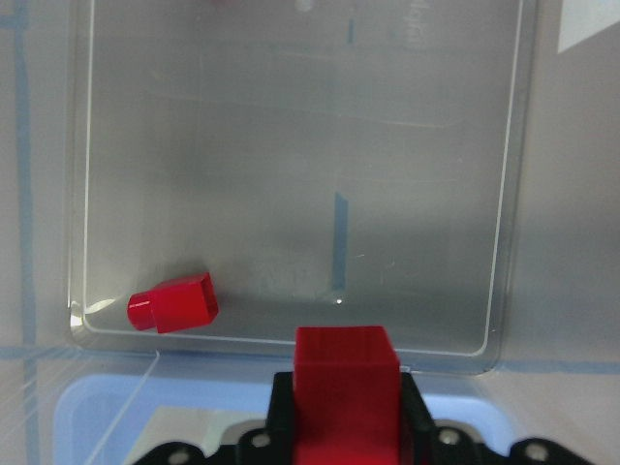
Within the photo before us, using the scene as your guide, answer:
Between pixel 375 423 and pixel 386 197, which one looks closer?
pixel 375 423

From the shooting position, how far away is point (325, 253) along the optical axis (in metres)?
0.338

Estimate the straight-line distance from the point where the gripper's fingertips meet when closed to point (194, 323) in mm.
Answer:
173

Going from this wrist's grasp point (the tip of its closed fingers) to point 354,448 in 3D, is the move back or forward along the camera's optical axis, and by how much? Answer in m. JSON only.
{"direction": "back", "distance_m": 0.027}

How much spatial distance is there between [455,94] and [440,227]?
0.098 metres

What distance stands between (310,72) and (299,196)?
3.55 inches

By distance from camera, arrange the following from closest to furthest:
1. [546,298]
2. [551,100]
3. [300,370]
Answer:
[300,370] < [551,100] < [546,298]

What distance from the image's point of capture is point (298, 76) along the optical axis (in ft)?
1.069

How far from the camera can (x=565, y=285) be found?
1.107ft

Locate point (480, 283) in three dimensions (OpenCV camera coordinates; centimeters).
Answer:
(12.7, 3.9, 34.3)

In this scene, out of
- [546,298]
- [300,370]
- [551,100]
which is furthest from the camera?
[546,298]

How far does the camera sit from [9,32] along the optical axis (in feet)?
1.051

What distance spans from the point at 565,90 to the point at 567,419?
24.8 centimetres

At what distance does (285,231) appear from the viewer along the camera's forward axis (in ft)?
1.102

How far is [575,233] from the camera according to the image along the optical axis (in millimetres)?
331

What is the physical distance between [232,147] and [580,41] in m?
0.242

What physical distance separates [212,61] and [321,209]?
133 millimetres

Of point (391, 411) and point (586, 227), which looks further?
point (586, 227)

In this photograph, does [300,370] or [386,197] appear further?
[386,197]

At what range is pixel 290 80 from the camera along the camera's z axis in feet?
1.070

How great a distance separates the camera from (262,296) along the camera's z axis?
34.0 centimetres

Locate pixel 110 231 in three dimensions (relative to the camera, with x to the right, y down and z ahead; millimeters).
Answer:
(-152, -1, 334)

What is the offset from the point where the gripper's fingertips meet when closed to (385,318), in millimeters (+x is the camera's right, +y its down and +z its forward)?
(43, 8, 183)

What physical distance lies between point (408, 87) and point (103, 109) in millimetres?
223

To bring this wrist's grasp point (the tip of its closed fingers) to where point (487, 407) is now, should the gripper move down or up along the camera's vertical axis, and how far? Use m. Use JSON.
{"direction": "down", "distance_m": 0.072}

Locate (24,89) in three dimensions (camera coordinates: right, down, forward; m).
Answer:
(-0.210, -0.103, 0.324)

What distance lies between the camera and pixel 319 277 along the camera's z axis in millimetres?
339
